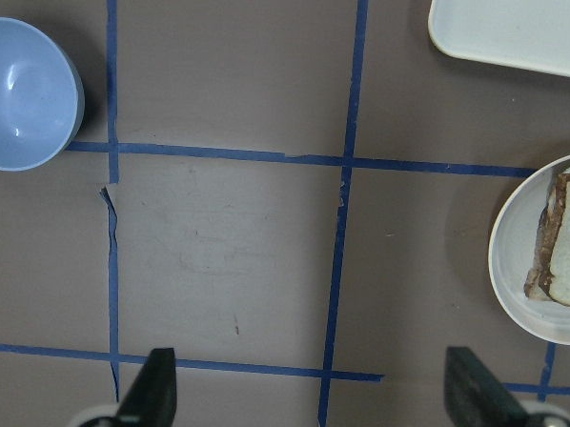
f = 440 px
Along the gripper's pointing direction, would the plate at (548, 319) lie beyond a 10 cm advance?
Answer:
Yes.
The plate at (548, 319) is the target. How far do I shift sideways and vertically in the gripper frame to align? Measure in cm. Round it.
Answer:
Right 28 cm, then down 10 cm.
